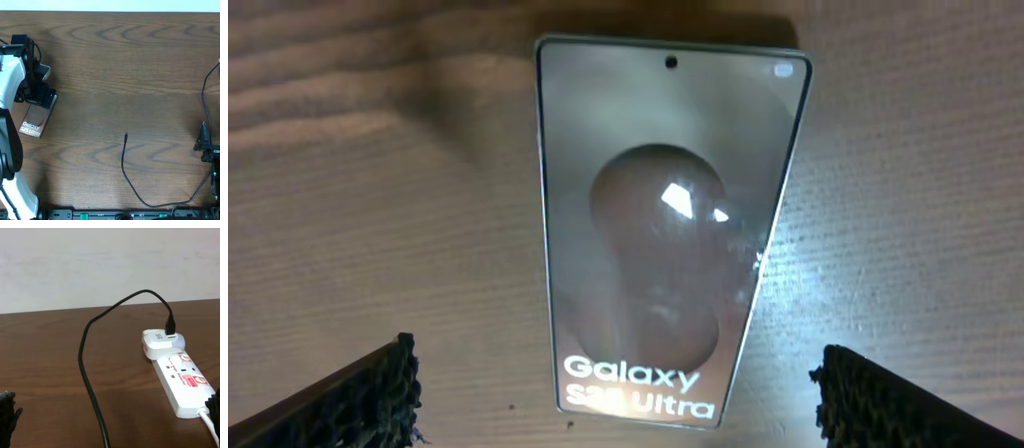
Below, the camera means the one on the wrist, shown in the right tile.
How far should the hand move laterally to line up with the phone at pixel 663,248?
Right by 1.3cm
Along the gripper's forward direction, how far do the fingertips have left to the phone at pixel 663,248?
Approx. 5.4cm
